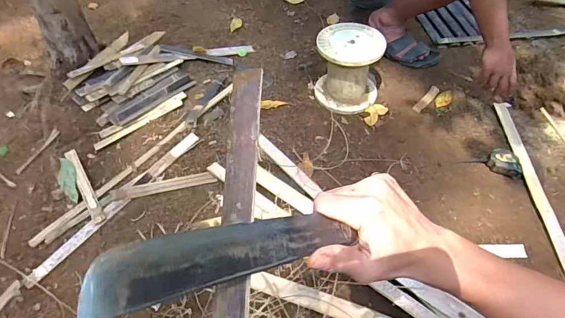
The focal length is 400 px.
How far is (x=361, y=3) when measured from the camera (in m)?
1.69

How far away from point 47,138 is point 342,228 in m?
1.03

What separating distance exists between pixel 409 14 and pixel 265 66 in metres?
0.54

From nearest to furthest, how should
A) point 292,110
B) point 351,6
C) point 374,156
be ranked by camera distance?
point 374,156 → point 292,110 → point 351,6

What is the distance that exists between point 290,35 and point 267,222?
4.494 feet

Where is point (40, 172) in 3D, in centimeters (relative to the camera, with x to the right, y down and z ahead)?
(-62.7, 3.2, 107.0)

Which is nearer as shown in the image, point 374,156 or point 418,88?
point 374,156

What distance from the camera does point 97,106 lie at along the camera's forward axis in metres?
1.12

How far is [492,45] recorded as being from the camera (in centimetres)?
109.0

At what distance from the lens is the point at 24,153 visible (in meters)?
1.11

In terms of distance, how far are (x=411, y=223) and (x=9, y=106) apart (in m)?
1.31

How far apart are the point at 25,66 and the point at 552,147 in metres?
1.69

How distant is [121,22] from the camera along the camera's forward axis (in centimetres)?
158.0

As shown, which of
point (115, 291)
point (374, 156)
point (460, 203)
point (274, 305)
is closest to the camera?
point (115, 291)

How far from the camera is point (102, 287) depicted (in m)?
0.21

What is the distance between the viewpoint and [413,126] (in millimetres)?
1198

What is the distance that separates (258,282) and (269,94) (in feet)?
2.04

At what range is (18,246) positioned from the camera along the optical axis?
95.2 cm

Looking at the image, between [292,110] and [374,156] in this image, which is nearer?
[374,156]

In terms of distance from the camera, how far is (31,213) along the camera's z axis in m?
1.00

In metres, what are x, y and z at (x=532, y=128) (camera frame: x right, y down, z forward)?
(0.764, -0.095, 1.214)

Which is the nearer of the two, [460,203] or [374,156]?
[460,203]

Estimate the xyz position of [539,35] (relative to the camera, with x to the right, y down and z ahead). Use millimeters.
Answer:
(1032, -498, 1567)
